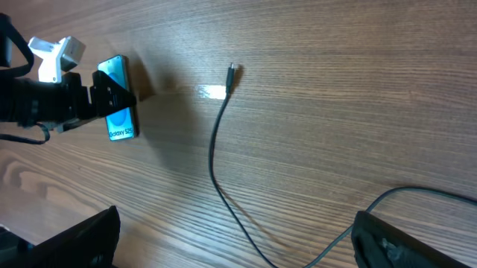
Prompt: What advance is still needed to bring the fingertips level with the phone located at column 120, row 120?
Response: 0.32 metres.

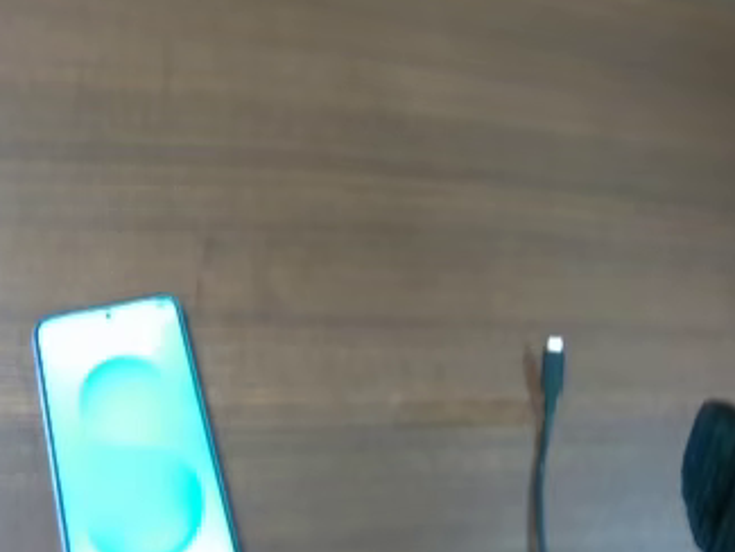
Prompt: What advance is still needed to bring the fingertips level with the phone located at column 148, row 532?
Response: 0.15 metres.

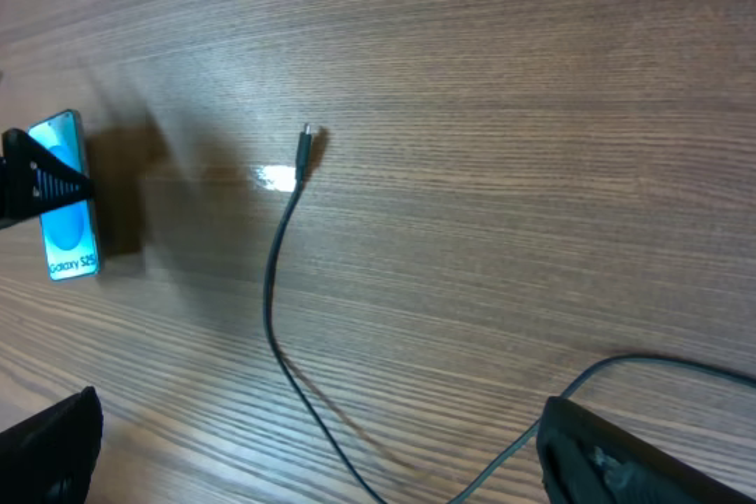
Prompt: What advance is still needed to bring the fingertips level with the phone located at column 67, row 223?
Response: 0.29 metres.

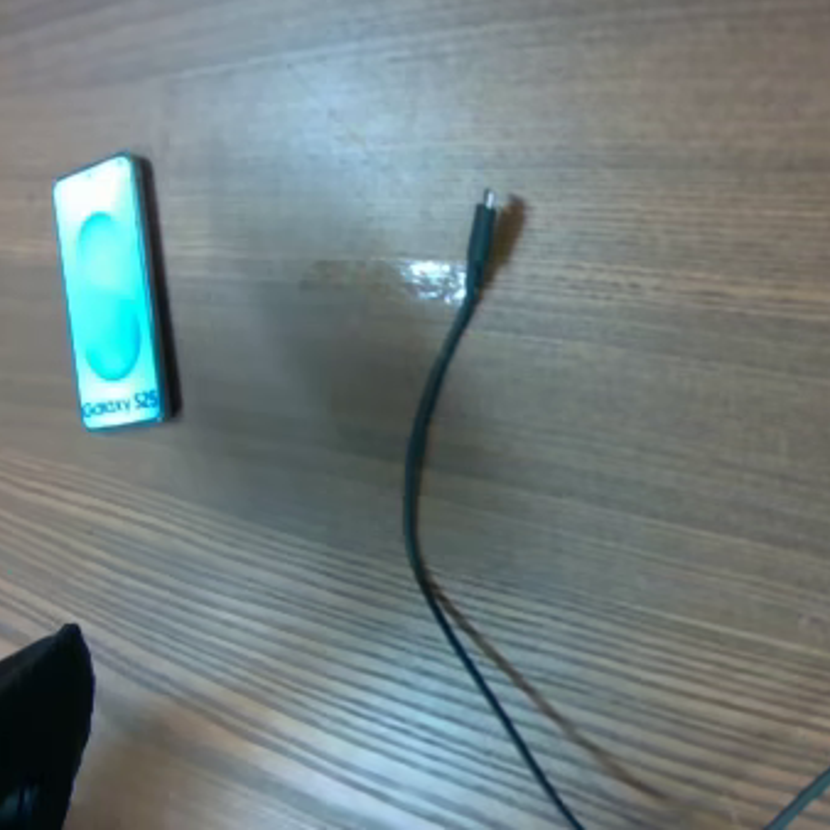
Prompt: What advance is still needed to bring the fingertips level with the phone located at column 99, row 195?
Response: 0.36 metres.

